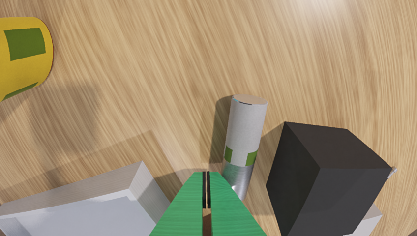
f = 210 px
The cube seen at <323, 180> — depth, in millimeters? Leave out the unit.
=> 88
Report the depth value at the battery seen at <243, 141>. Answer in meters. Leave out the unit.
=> 0.119
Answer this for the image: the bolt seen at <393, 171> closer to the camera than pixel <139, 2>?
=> no
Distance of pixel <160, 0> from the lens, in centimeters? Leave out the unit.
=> 10.9
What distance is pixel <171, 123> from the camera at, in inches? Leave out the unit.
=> 5.4
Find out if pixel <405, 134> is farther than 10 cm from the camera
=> yes
